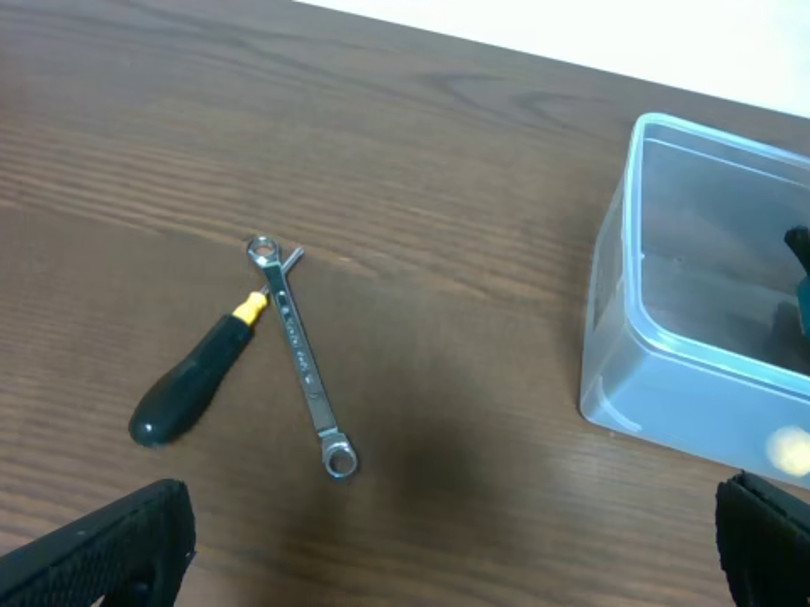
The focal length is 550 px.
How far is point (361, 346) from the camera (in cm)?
31.7
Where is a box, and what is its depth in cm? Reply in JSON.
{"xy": [711, 380], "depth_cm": 23.1}
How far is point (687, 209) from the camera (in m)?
0.380
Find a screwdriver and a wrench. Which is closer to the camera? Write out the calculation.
Screwdriver: at (171, 407), depth ≈ 25.8 cm
Wrench: at (264, 252), depth ≈ 34.6 cm
Compare the depths: 25.8 < 34.6
Closer: screwdriver
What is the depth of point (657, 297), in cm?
38.4
